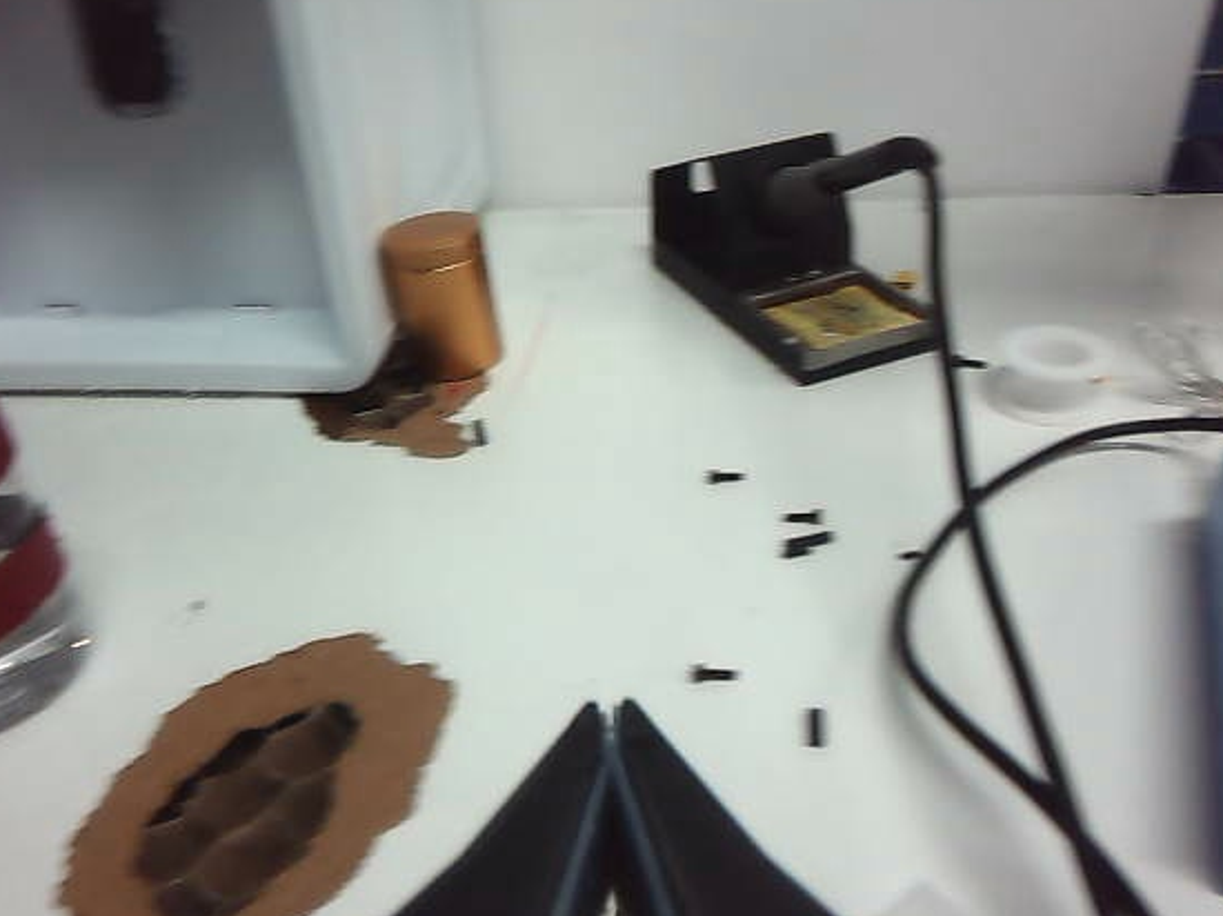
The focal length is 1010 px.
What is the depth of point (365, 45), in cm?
43.3
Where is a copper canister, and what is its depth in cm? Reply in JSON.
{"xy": [432, 254], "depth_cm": 45.2}
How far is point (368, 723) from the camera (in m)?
0.305
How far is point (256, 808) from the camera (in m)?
0.283
